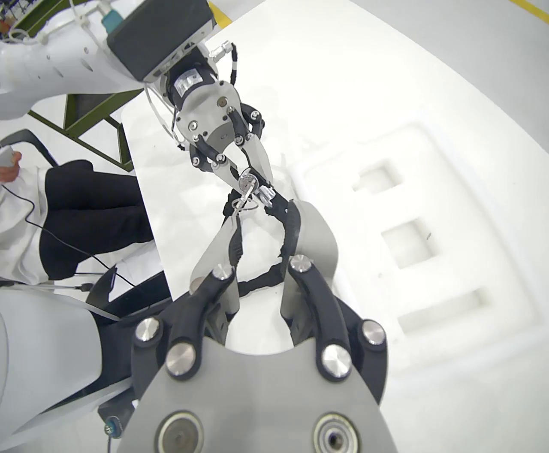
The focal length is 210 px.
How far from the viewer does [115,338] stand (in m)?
0.60

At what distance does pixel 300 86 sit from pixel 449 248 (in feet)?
1.19

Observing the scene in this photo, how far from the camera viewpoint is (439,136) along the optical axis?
0.845 ft

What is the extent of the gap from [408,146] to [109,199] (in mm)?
832

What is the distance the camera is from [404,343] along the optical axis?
221mm

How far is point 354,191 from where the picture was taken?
27.8 cm

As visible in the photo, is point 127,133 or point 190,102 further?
point 127,133

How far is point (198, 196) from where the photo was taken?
0.40 metres

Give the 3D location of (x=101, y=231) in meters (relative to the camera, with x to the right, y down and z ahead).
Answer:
(-0.514, 0.031, 0.638)

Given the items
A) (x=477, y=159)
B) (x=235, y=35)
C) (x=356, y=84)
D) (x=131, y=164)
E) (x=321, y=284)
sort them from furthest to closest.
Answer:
(x=131, y=164), (x=235, y=35), (x=356, y=84), (x=477, y=159), (x=321, y=284)

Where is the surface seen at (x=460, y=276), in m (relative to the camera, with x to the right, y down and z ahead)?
(0.224, 0.063, 0.219)

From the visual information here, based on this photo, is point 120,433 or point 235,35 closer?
point 235,35

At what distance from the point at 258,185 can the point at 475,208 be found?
262 mm

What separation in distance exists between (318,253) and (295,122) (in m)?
0.34

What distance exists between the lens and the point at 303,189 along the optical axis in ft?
0.97

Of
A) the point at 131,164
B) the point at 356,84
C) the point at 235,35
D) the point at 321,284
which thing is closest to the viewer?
the point at 321,284

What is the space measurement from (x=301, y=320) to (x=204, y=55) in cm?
28.1

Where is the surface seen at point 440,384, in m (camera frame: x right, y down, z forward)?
(0.212, 0.195, 0.223)

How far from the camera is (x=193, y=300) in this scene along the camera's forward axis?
0.251 feet

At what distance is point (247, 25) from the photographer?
1.588 ft

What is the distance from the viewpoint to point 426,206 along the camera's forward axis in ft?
0.81

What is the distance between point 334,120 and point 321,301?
35.2cm

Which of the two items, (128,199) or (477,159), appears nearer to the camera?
(477,159)
